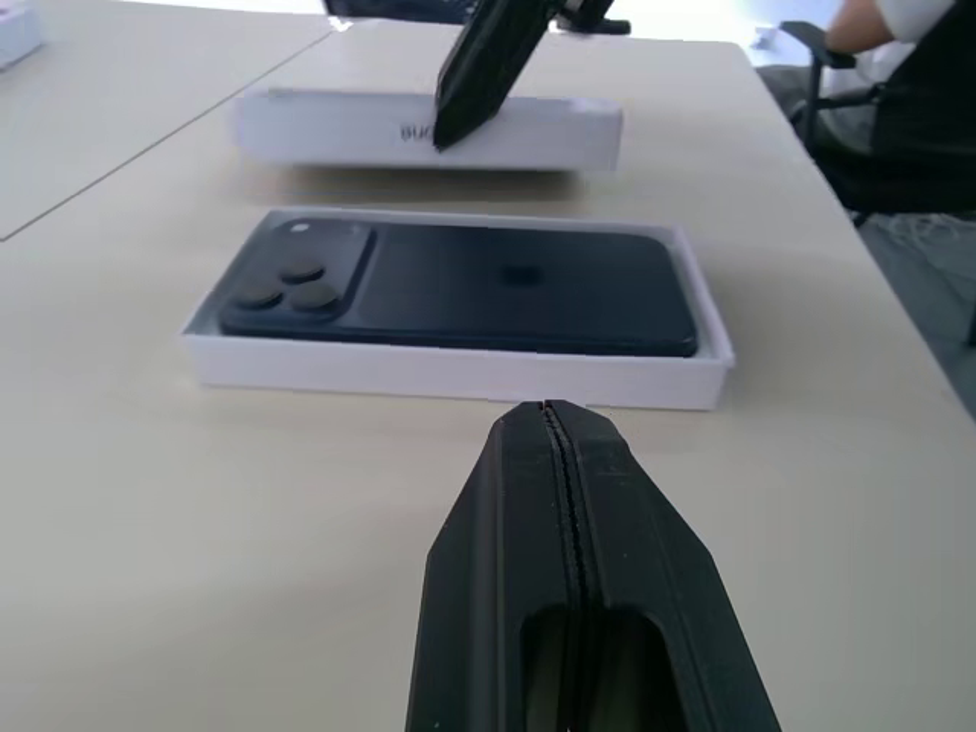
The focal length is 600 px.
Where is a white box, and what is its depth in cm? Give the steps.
Pixel: (516, 136)
Edge pixels: (233, 125), (620, 138)
Size in pixels = sqrt((620 - 233)^2 + (138 - 125)^2) = 387 px
Actual size ≈ 18.1 cm
Distance = focal length * actual size / size in pixels = 600 * 18.1 / 387 = 28.1 cm
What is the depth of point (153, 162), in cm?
34.0
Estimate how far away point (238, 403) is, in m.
0.196
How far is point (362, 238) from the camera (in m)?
0.232
